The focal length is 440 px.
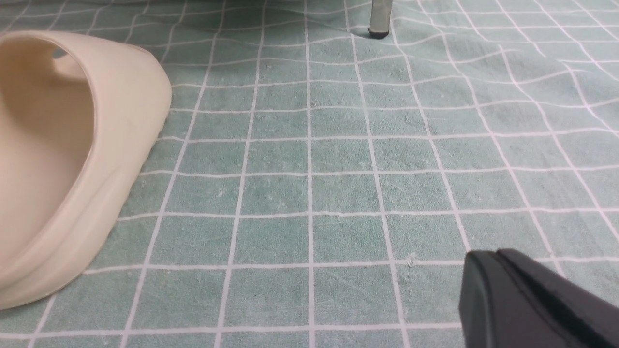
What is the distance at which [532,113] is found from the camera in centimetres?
36.5

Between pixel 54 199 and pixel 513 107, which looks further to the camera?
pixel 513 107

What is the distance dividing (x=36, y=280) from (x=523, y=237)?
28.0 cm

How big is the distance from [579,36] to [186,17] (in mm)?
430

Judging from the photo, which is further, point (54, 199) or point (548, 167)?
point (548, 167)

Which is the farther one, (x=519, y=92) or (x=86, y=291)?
(x=519, y=92)

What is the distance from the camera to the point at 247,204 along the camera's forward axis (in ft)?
0.97

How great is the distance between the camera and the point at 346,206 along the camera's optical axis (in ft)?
0.96

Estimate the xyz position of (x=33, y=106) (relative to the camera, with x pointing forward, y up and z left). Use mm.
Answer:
(337, 58, 219)

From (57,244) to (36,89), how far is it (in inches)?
6.78

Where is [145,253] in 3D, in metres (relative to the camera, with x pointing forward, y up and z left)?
(0.266, -0.044, 0.105)

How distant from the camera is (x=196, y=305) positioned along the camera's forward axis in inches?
9.50

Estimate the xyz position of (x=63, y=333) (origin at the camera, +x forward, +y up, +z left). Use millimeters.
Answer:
(230, -80, 134)

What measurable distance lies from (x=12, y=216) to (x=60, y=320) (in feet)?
0.27

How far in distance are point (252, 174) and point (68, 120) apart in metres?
0.15

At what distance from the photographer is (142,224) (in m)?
0.28

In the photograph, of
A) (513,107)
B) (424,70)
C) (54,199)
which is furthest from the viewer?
(424,70)

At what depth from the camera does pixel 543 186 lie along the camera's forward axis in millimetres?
304

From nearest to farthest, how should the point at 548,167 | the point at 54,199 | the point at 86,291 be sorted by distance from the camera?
1. the point at 86,291
2. the point at 54,199
3. the point at 548,167

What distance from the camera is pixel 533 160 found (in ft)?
1.06

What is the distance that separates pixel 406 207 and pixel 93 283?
196 mm

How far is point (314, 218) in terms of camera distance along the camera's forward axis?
285 mm

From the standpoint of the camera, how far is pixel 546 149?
0.33m
